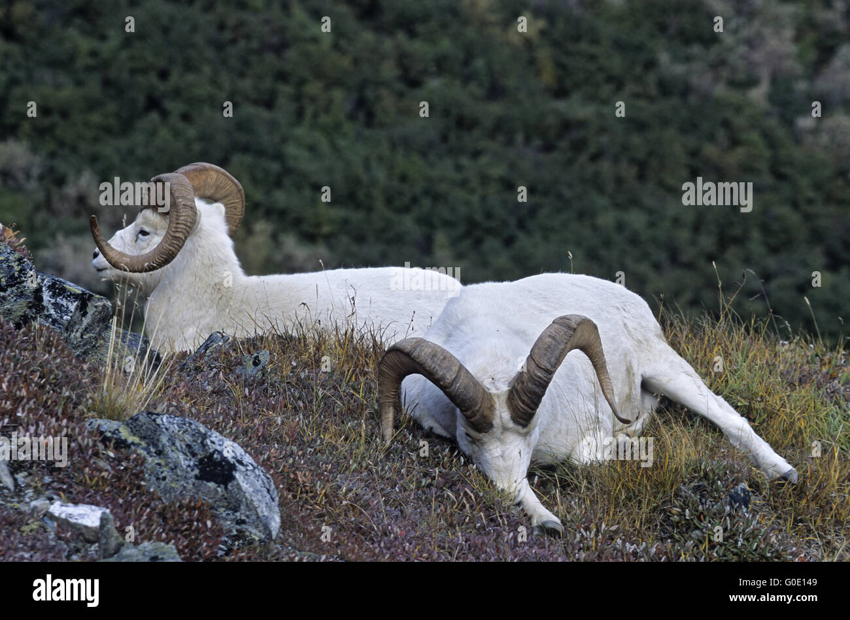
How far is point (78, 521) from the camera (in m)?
9.219
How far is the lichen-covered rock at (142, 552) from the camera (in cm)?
906.2
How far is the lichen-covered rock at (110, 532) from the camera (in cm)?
912.5
